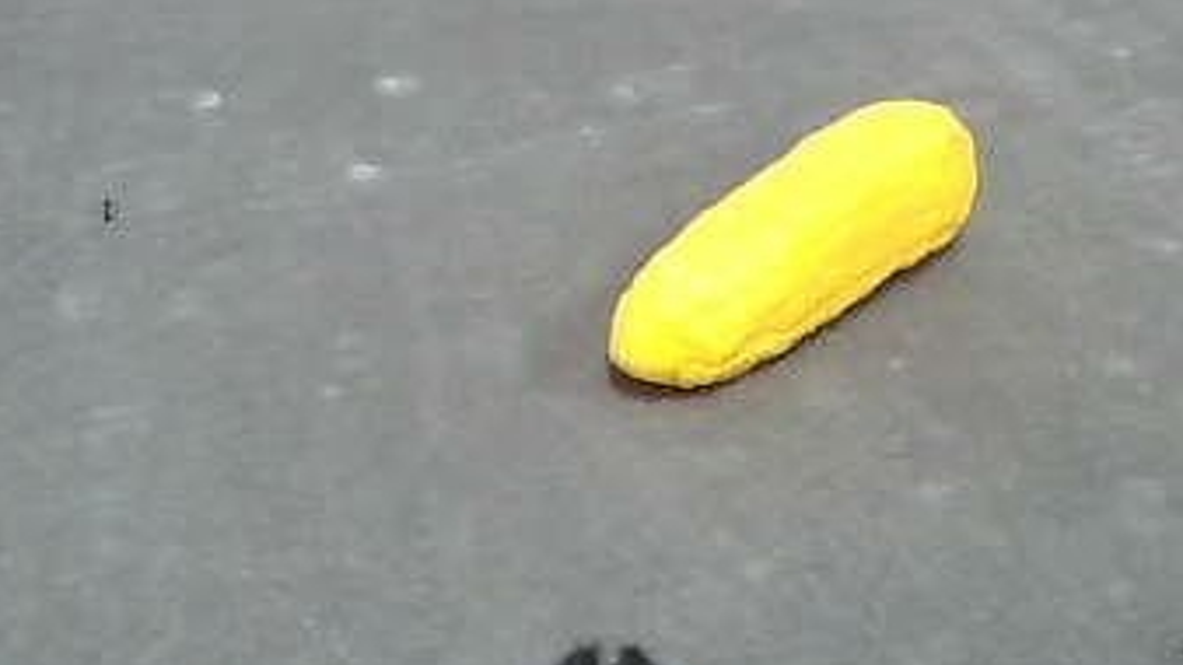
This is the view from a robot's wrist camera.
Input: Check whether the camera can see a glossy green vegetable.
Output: no
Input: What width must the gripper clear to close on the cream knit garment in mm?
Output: cream knit garment not visible
